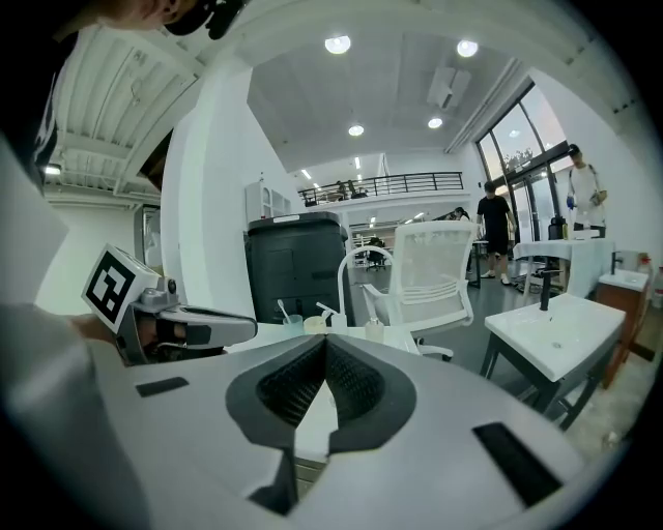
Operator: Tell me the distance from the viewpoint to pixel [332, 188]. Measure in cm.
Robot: About 593.5 cm.
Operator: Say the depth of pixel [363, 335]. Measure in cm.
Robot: About 54.8 cm.
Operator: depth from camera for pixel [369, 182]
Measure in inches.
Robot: About 226.9 in.
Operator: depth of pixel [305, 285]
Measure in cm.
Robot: About 78.6 cm.
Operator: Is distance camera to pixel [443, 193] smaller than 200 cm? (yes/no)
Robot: No.
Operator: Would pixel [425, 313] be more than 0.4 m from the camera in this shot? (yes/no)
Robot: Yes.
